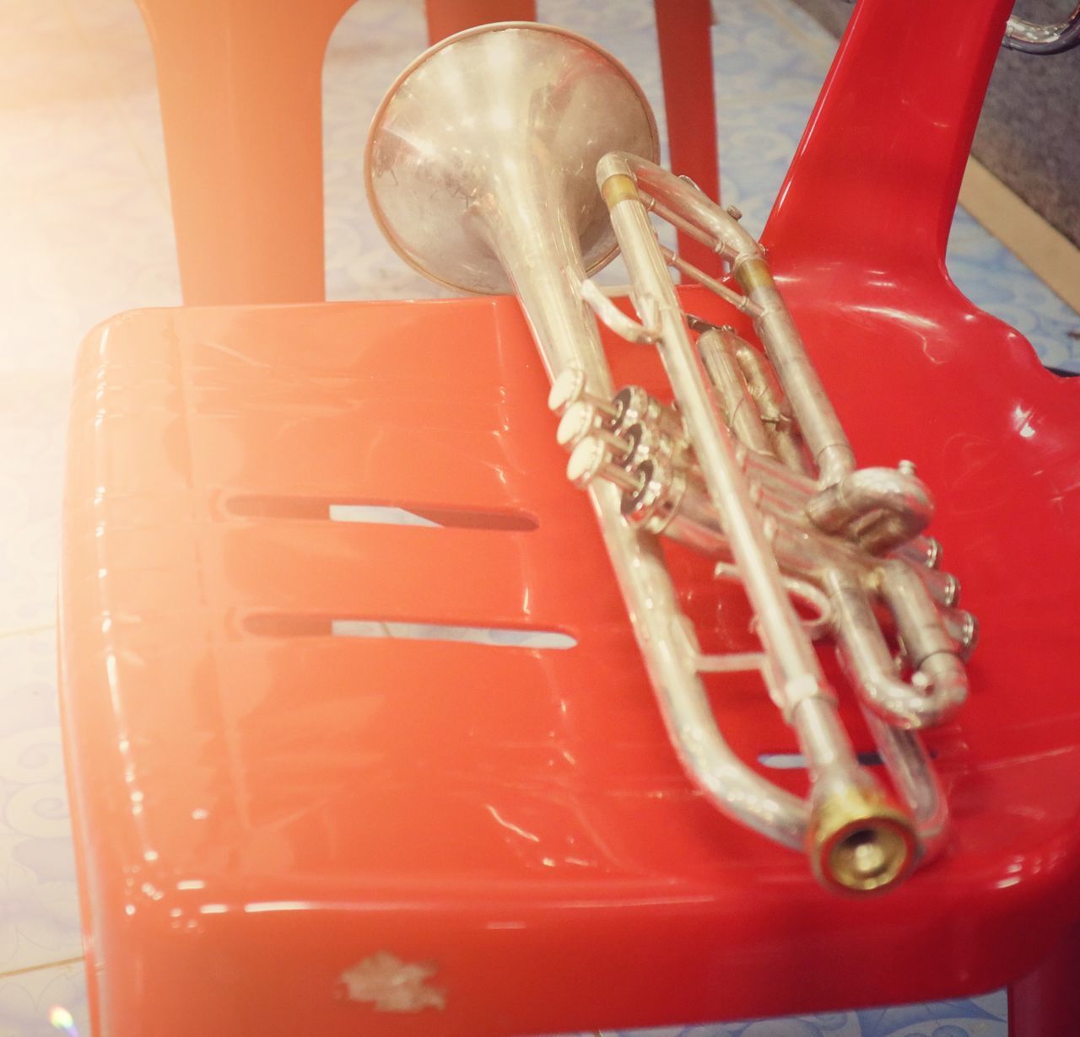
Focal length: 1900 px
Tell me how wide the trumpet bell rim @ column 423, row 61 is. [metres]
0.12 metres.
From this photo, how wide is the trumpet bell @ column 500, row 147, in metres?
0.12 metres.
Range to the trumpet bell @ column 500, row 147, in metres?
0.78 metres.
